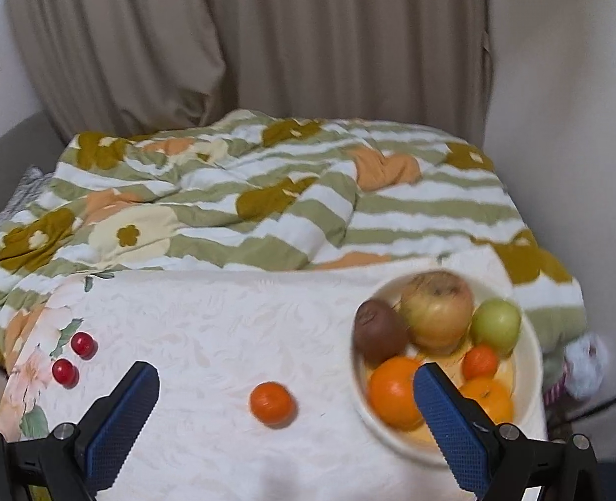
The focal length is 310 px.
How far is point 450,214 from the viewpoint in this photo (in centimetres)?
71.2

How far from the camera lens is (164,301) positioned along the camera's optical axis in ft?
1.115

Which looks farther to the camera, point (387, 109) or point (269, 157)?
point (387, 109)

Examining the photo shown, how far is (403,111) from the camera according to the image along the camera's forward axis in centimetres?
125.9

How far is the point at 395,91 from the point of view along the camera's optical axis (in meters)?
1.190

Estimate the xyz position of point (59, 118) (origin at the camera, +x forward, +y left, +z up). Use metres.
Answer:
(1.095, 1.276, 0.752)

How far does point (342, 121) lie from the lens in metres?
1.156

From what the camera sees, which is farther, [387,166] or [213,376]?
[387,166]

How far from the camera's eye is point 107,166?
87.8 centimetres

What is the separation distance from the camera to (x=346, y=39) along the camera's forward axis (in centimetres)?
103.0

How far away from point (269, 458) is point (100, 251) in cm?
73.0

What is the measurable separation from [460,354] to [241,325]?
9.05 inches

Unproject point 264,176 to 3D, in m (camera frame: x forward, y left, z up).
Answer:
(0.874, 0.124, 0.220)

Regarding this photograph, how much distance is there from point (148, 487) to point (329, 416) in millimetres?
182

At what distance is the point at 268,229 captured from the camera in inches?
23.57

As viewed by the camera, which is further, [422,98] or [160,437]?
[422,98]

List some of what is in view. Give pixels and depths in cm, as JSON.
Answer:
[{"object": "bowl", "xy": [531, 352], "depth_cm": 22.9}, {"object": "small orange", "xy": [272, 404], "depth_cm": 22.1}]

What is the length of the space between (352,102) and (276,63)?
1.226ft
